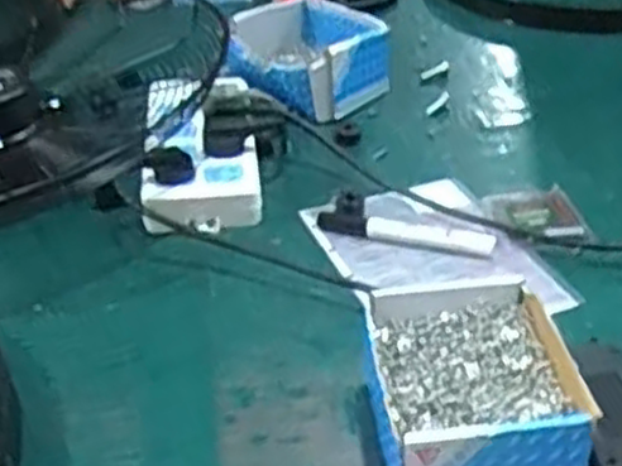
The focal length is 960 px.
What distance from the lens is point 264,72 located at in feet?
3.186

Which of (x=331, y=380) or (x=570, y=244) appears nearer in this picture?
(x=331, y=380)

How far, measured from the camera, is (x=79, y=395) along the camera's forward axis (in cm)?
65.6

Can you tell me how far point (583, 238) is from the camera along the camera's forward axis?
0.769 meters

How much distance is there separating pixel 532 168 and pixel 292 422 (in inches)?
16.66

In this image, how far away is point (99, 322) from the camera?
0.722 meters

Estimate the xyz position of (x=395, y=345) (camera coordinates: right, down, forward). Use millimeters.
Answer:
(51, 68, 581)

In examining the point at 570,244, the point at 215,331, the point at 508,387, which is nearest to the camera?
the point at 508,387

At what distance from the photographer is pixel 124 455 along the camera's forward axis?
0.604m

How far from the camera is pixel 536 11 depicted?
1.229 meters

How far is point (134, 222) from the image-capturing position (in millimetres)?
807

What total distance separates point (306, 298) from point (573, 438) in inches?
10.48

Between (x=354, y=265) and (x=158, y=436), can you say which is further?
(x=354, y=265)

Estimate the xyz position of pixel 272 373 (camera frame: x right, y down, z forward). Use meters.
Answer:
(-0.025, 0.093, 0.637)

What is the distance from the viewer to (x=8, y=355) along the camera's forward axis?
706 mm

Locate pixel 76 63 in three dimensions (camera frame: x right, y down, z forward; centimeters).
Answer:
(-23.8, -17.2, 99.0)

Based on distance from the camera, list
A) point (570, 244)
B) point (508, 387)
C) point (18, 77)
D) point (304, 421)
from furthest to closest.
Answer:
point (18, 77) → point (570, 244) → point (304, 421) → point (508, 387)

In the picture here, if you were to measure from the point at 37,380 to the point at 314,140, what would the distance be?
14.86 inches

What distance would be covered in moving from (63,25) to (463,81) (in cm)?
48.0

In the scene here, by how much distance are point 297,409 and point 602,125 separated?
20.35 inches

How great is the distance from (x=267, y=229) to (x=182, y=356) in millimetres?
177

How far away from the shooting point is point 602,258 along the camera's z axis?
0.736 metres

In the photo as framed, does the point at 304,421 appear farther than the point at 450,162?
No
